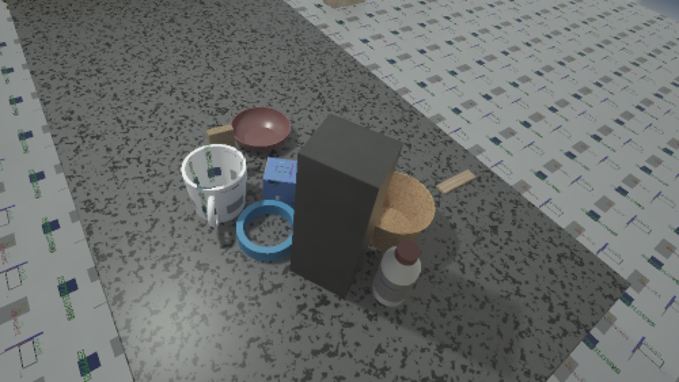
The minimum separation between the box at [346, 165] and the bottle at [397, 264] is 0.026 m.
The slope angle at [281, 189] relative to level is 90°.
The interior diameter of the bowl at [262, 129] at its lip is 0.108 m.
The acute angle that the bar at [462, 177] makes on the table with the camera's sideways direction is 34°.
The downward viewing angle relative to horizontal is 50°.
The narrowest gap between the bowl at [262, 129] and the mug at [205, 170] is 0.067 m.
